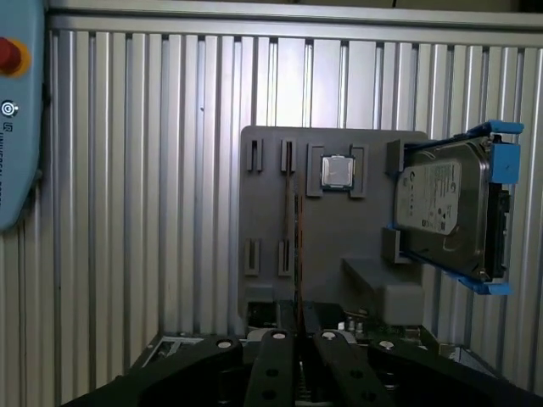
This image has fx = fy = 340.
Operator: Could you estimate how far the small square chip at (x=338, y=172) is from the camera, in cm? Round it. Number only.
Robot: 35
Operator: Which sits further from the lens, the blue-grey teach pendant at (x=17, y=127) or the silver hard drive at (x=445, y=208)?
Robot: blue-grey teach pendant
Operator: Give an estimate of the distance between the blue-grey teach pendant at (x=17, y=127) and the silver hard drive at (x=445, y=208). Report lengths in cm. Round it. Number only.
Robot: 40
